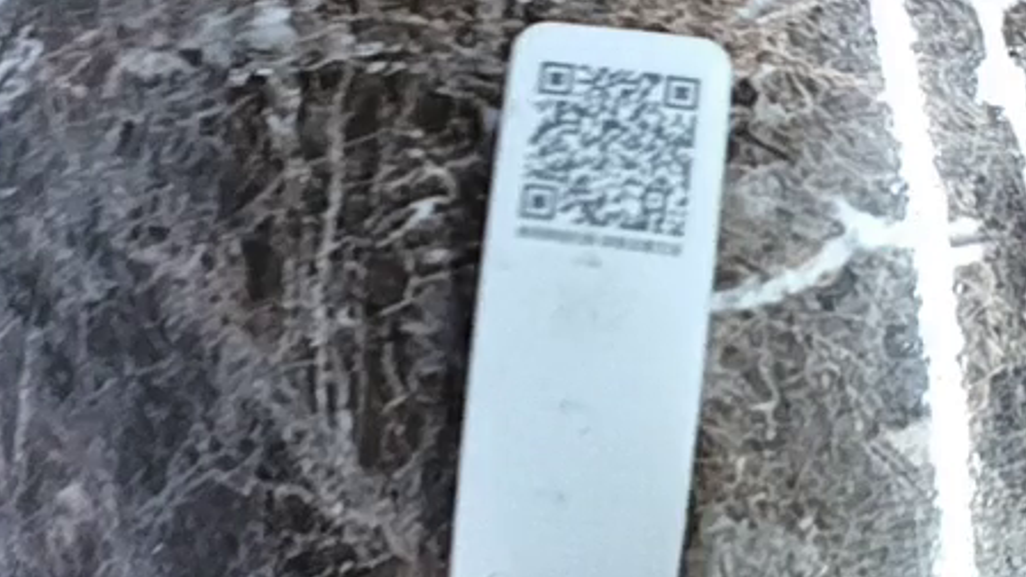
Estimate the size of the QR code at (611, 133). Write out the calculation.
True size: about 2.5 cm
Endpoints: (601, 230), (619, 69)
Apparent size = sqrt((619 - 601)^2 + (230 - 69)^2) = 162 px
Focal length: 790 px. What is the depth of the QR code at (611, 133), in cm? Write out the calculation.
Depth = focal length * true size / apparent size = 790 * 2.5 / 162 = 12.2 cm
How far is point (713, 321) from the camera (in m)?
0.137
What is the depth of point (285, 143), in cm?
14.2
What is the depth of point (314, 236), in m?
0.140
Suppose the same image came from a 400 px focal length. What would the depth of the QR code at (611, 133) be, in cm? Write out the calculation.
Depth = focal length * true size / apparent size = 400 * 2.5 / 162 = 6.2 cm
